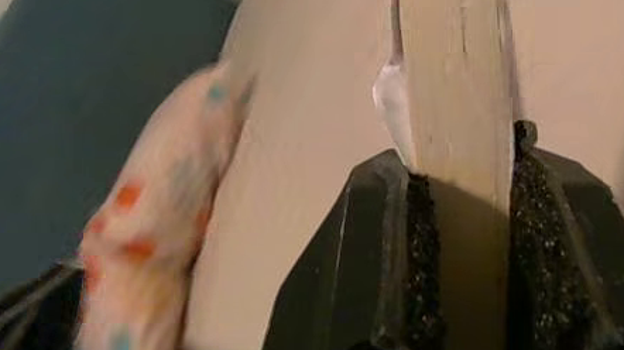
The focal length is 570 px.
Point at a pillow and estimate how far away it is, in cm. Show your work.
Location: (143, 236)
Edge pixels: (88, 224), (201, 240)
Apparent span = √((201 - 88)² + (240 - 224)²) = 114 px
Real span ≈ 19.1 cm
Depth = focal length × real span / apparent span = 570 × 19.1 / 114 = 95.5 cm
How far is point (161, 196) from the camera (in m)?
0.99
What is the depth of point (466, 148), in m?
0.08
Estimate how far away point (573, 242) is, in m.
0.07
